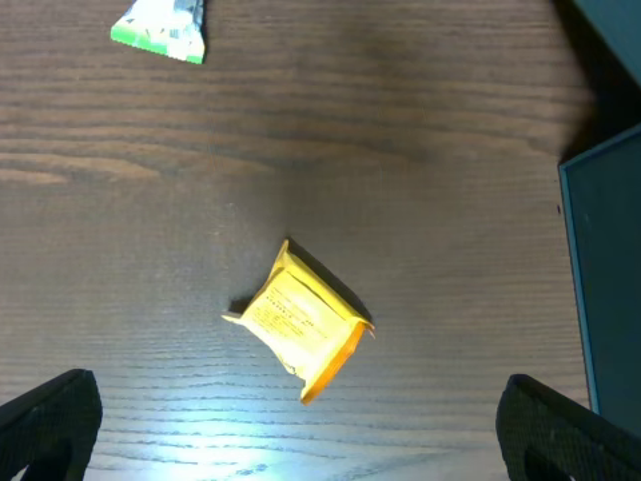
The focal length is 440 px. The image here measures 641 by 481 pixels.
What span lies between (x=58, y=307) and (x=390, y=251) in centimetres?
21.3

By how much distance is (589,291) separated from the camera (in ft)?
0.906

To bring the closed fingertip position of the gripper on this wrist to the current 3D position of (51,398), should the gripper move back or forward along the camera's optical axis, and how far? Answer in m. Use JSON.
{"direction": "back", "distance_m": 0.019}

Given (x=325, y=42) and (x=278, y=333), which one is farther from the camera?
(x=325, y=42)

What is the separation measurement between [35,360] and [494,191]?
310 mm

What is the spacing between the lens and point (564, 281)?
0.282m

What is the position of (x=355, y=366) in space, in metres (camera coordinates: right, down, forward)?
(0.021, 0.078, 0.269)

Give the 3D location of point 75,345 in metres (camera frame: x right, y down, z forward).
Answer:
(-0.153, 0.066, 0.261)

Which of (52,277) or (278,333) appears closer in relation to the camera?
(278,333)

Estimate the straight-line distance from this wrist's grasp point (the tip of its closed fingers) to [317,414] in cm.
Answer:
18.5

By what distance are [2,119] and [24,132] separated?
0.73 inches

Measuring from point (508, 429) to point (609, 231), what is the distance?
21.3 centimetres

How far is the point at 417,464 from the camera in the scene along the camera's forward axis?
26.5cm

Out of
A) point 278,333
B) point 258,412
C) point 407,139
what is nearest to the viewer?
point 278,333

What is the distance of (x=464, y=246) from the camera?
28.1 cm

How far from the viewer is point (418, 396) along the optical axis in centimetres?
26.9

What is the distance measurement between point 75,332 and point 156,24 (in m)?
0.200

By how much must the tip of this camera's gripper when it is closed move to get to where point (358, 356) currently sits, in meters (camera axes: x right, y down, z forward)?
(0.030, 0.038, 0.175)

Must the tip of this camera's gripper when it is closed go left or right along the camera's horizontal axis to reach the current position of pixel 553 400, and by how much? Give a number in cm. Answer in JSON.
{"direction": "right", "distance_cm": 4.8}

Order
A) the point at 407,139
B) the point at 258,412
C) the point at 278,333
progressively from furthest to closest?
the point at 407,139
the point at 258,412
the point at 278,333

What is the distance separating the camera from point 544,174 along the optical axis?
289mm

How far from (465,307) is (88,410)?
0.767ft

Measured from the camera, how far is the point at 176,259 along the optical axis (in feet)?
0.885

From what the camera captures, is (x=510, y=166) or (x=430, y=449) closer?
(x=430, y=449)

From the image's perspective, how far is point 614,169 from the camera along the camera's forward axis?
25.1cm

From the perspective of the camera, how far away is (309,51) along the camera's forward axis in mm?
290

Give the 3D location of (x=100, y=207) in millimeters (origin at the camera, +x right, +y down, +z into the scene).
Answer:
(-142, -21, 271)
